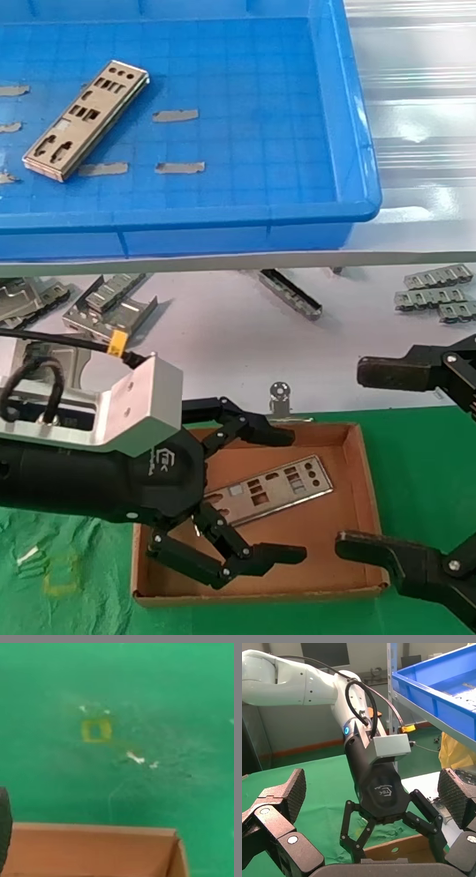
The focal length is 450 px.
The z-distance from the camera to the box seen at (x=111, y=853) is 33.6 cm.
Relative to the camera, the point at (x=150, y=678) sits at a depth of 55.0 cm.
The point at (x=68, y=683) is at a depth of 53.0 cm.
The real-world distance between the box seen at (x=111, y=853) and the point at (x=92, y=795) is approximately 8.5 cm.
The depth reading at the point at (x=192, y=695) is 53.3 cm.
